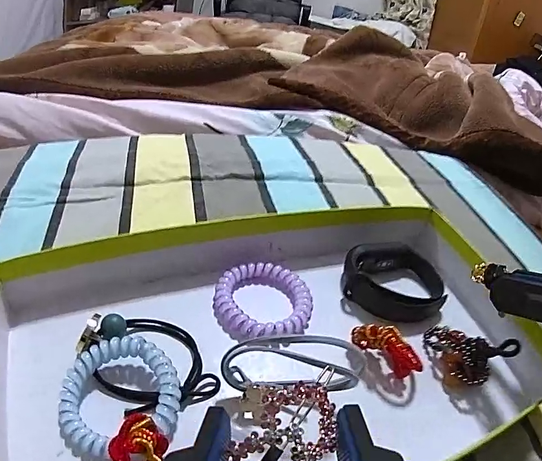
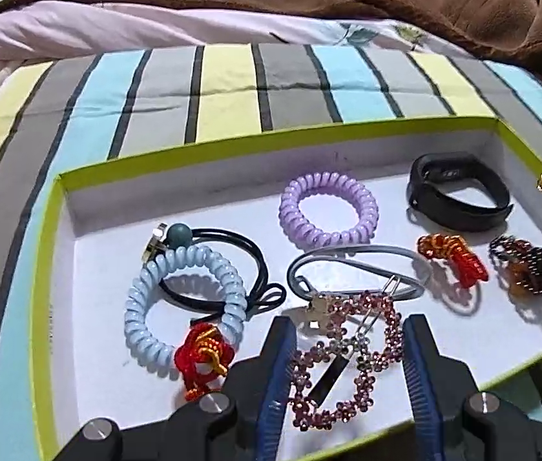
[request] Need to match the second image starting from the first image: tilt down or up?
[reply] Down.
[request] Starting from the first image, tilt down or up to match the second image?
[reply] Down.
